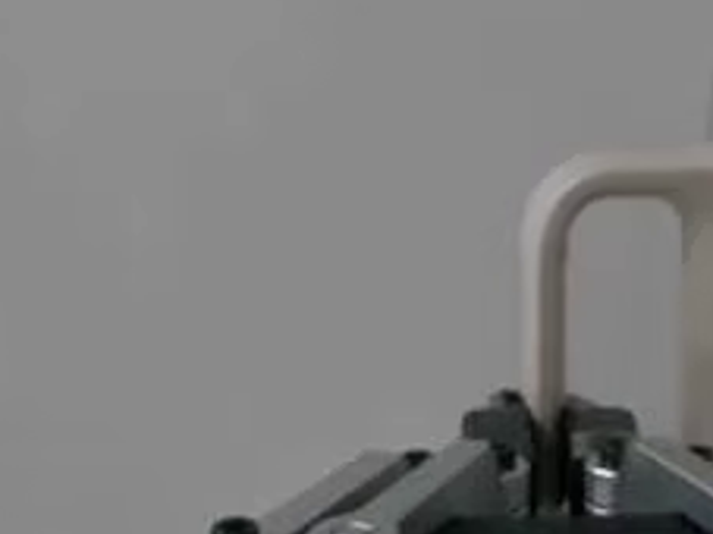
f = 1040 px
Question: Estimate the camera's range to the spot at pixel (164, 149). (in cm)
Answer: 57.7 centimeters

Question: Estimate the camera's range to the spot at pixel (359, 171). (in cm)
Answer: 56.4 centimeters

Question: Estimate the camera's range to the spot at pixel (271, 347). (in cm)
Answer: 60.7 centimeters

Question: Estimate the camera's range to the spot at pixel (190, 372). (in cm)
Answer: 62.0 centimeters

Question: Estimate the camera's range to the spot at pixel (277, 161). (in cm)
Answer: 57.0 centimeters

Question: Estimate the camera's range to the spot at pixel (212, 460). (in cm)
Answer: 63.7 centimeters

